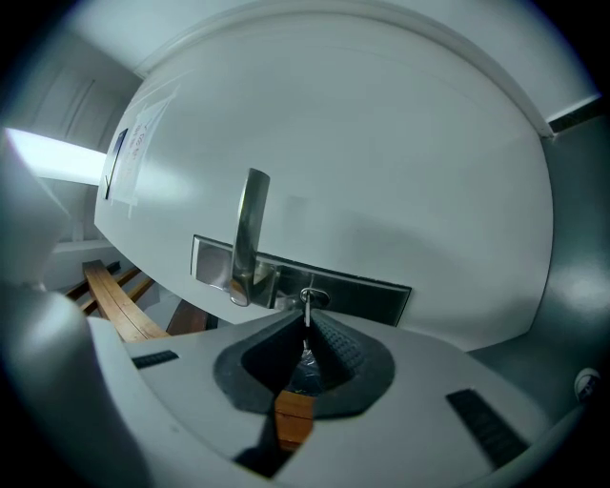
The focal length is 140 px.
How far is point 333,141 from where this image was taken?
0.16 m

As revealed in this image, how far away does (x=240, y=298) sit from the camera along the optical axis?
0.456 feet

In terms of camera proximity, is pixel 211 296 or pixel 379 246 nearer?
pixel 379 246

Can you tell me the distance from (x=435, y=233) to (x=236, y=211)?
10.88 inches

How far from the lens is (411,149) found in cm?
15.2

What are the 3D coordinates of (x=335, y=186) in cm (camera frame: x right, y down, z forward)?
(3.5, -7.0, 17.0)

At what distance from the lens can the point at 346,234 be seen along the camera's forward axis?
174 millimetres

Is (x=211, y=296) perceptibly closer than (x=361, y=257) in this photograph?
No

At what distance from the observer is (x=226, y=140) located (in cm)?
17.8

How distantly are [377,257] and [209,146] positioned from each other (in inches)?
12.01

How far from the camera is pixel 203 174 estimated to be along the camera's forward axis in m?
0.19

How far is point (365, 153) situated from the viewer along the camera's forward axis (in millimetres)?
161

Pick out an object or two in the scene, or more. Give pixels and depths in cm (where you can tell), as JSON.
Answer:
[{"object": "steel lock plate", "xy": [362, 295], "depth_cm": 17.3}, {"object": "lever handle", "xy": [251, 234], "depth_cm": 12.9}, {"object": "small metal key", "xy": [307, 310]}]

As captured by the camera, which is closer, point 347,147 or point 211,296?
point 347,147

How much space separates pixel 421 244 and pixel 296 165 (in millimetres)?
196

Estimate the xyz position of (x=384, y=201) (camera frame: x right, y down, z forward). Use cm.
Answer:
(9.7, -5.2, 16.5)

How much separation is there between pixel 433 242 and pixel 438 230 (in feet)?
0.07

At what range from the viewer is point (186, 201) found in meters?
0.20
